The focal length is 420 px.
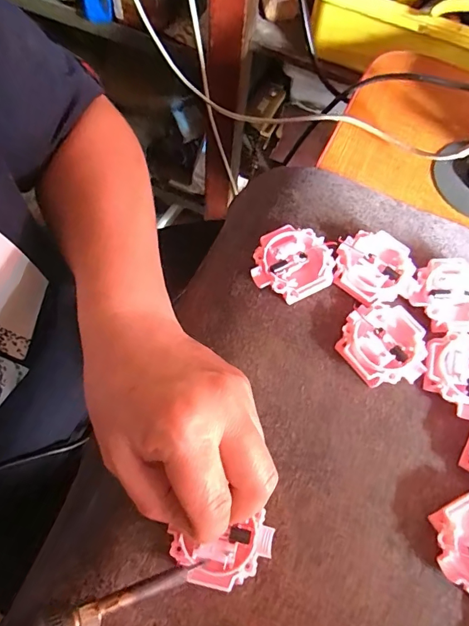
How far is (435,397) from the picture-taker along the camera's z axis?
27.1 centimetres

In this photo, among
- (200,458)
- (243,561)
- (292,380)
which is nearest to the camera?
(200,458)

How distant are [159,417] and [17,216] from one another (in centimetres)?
16.6

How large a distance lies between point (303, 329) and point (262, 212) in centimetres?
10.7

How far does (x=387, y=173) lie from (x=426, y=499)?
24.6 cm

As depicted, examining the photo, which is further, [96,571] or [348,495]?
[348,495]

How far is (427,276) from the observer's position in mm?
294

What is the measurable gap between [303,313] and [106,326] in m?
0.134

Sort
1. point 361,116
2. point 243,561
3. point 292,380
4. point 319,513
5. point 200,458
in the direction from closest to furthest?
1. point 200,458
2. point 243,561
3. point 319,513
4. point 292,380
5. point 361,116

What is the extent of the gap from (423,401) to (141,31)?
2.135ft

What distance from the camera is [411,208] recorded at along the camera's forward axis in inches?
13.09

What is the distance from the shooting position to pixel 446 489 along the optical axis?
252mm

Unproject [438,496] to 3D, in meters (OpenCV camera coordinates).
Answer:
(0.120, 0.109, 0.250)

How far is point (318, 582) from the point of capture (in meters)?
0.226

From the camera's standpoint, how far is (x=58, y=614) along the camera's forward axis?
0.163 metres

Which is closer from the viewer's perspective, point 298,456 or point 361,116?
point 298,456

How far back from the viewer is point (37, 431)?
1.087 feet

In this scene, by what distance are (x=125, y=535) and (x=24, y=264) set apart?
0.183m

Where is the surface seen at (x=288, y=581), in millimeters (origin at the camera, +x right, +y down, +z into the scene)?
(30, 147, 226)

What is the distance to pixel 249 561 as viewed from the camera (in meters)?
0.217

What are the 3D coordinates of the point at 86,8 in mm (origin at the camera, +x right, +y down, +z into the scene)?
(-218, -443, 619)

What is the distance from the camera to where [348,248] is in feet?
0.971

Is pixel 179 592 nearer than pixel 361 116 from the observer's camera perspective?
Yes
